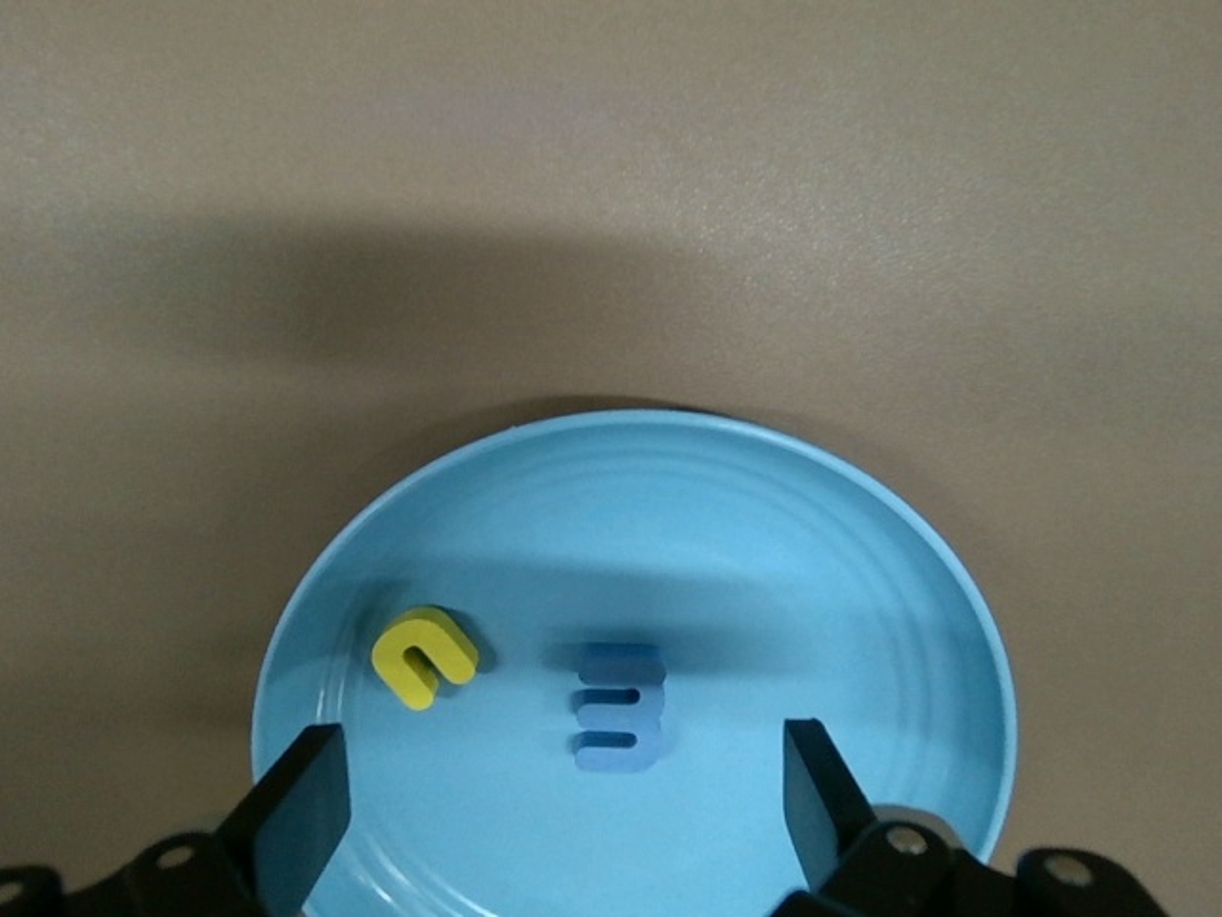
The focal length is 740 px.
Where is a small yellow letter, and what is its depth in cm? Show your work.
Pixel: (426, 656)
Edge pixels: (390, 689), (459, 625)
Size in the image = √((459 − 390)² + (689 − 625)²) = 94 px
True size ≈ 2.5 cm
Depth = focal length × true size / size in the image = 740 × 2.5 / 94 = 19.7 cm
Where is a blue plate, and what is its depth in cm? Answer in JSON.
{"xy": [862, 572], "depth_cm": 19.3}
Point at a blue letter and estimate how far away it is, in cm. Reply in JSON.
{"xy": [619, 707], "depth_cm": 20.2}
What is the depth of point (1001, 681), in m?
0.180
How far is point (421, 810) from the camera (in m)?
0.213
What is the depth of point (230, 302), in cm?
18.2
